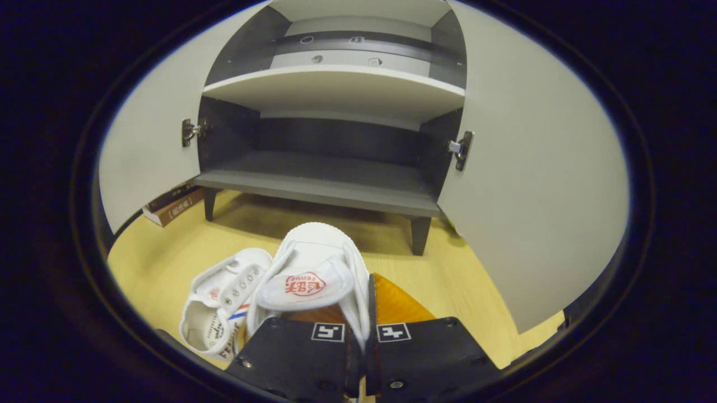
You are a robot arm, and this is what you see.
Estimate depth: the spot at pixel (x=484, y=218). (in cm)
Approximately 14.5 centimeters
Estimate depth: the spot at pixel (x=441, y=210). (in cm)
Approximately 23.8 centimeters
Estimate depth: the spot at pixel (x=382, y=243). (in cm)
Approximately 33.1 centimeters
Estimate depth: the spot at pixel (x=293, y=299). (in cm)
Approximately 9.3 centimeters
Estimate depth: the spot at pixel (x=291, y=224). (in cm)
Approximately 34.6 centimeters
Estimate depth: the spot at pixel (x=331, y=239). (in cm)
Approximately 16.4 centimeters
